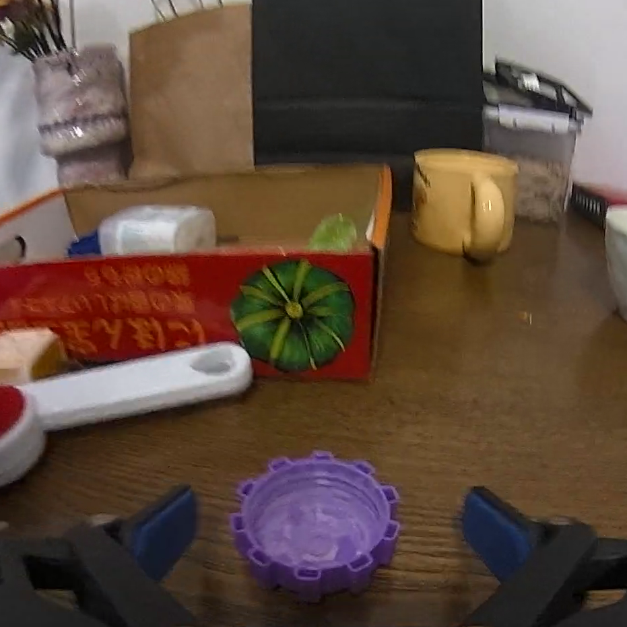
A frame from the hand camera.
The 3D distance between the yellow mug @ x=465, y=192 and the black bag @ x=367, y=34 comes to 22 centimeters.
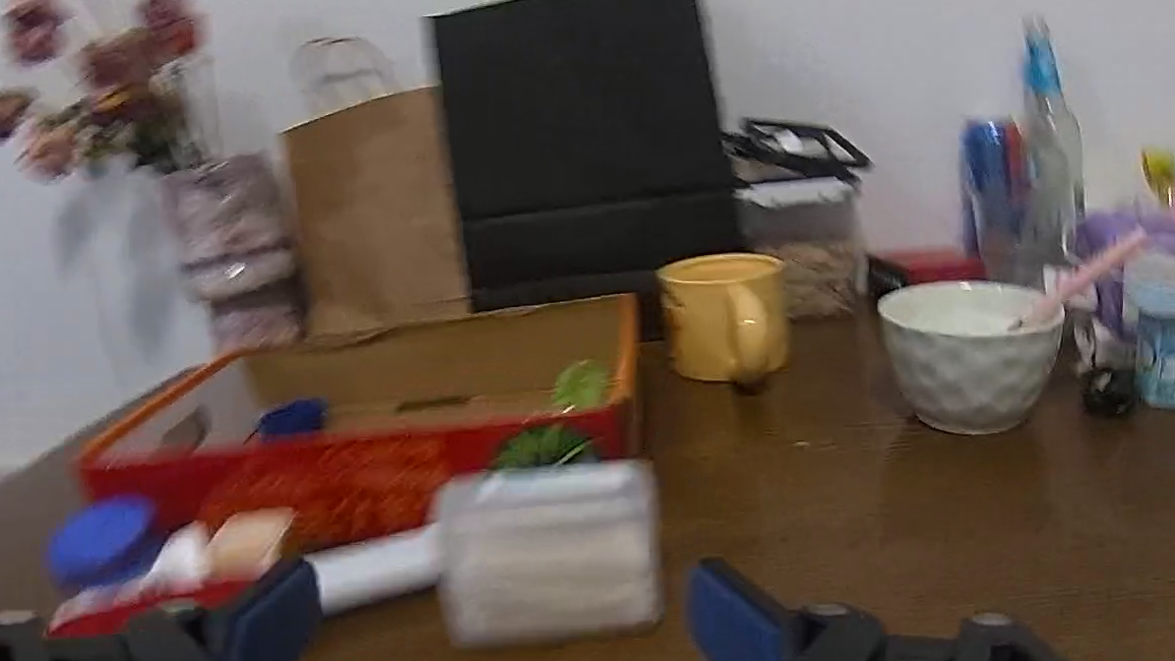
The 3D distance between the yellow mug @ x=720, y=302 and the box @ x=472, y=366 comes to 19 centimeters.
